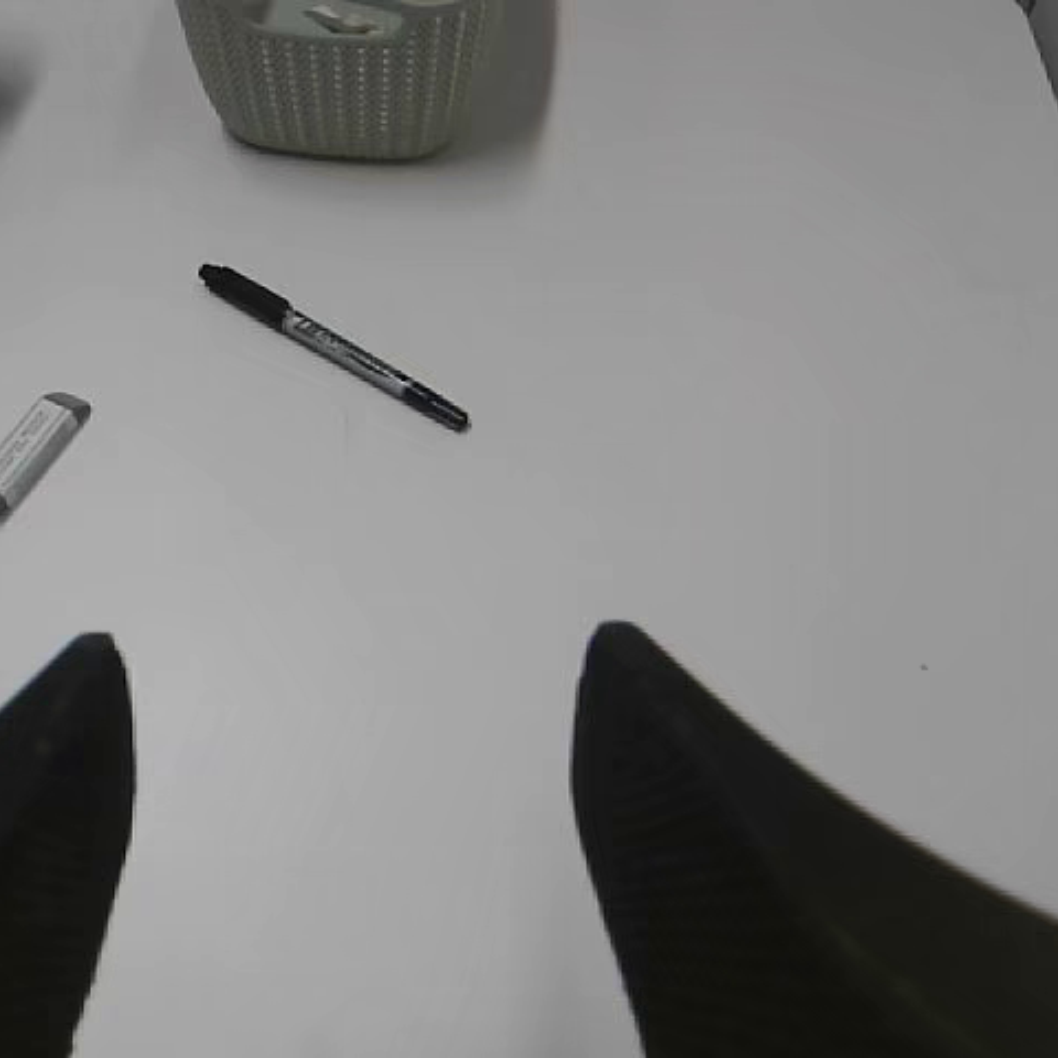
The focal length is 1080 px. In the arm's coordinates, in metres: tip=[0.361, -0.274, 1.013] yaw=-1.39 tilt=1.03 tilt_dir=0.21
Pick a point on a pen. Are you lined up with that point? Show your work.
Pen: pixel (236, 287)
Going straight down, the gripper lands at: (390, 1035)
Gap right in the picture: about -0.056 m
Gap up in the picture: about 0.287 m
Picture right, in the arm's axes = (cos(yaw), sin(yaw)) = (cos(-1.39), sin(-1.39)) = (0.180, -0.984)
Picture up, in the arm's axes = (-sin(yaw), cos(yaw)) = (0.984, 0.180)
Move = gap right * picture right + gap up * picture up = -0.056 * (0.180, -0.984) + 0.287 * (0.984, 0.180) = (0.272, 0.107) m
Goal = tip + move = (0.361, -0.274) + (0.272, 0.107) = (0.633, -0.167) m
Distance to move = sqrt(0.272^2 + 0.107^2) = 0.292 m
Lined up (within 0.02 m)? 0.292 >= 0.02, so no
